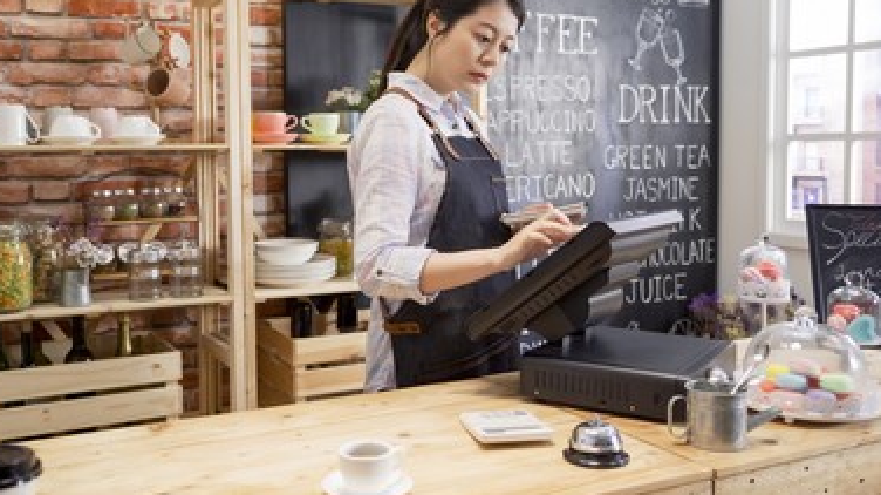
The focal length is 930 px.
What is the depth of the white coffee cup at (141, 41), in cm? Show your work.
Edge pixels: (142, 22), (142, 64)
True size ≈ 13.6 cm
Apparent size = 64 − 22 = 42 px
Depth = focal length × true size / apparent size = 930 × 13.6 / 42 = 301.1 cm
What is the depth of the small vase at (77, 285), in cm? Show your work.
Edge pixels: (75, 268), (75, 307)
True size ≈ 11.3 cm
Apparent size = 307 − 268 = 39 px
Depth = focal length × true size / apparent size = 930 × 11.3 / 39 = 269.5 cm
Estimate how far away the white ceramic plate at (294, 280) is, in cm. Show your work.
Edge pixels: (255, 281), (331, 279)
True size ≈ 24.7 cm
Apparent size = √((331 − 255)² + (281 − 279)²) = 76 px
Depth = focal length × true size / apparent size = 930 × 24.7 / 76 = 302.2 cm
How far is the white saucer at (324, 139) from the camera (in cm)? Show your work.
Edge pixels: (299, 139), (349, 139)
True size ≈ 17.1 cm
Apparent size = 349 − 299 = 50 px
Depth = focal length × true size / apparent size = 930 × 17.1 / 50 = 318.1 cm
